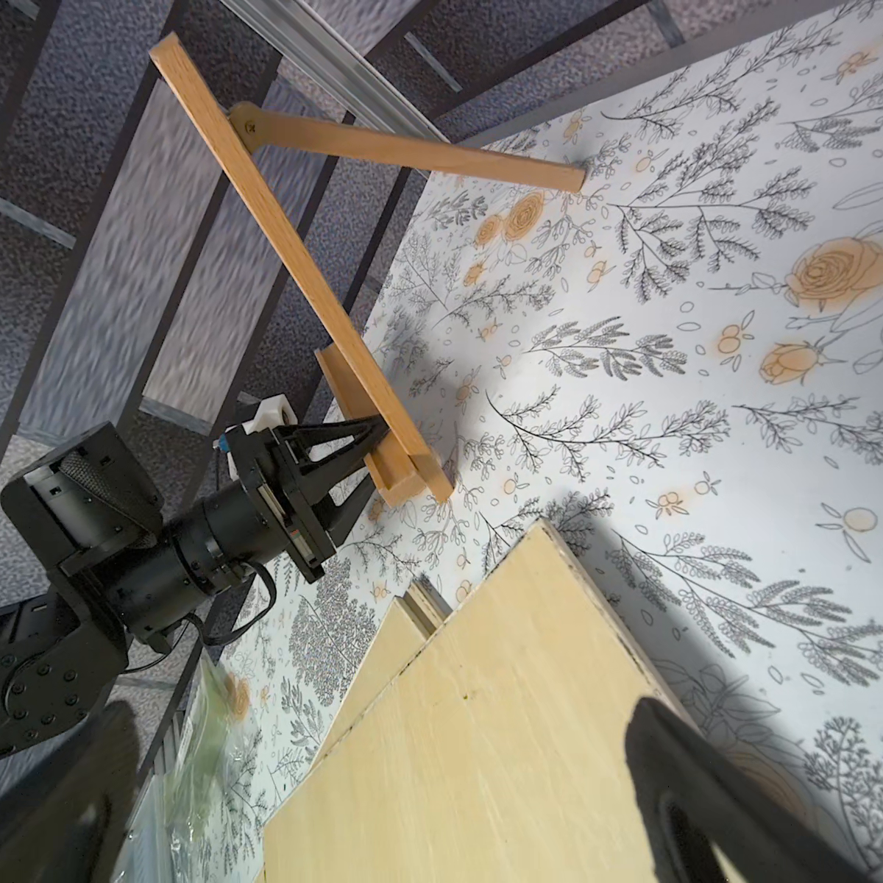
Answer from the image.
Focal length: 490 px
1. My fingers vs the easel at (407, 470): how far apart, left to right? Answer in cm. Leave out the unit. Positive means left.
-1.8
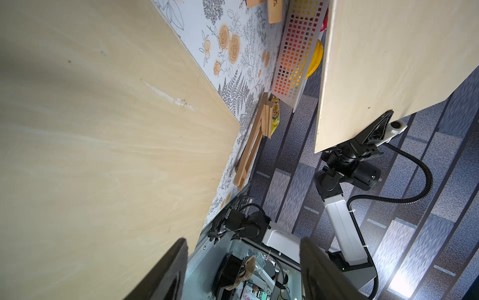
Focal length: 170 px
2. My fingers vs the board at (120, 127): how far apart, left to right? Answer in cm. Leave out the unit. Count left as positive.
9.6
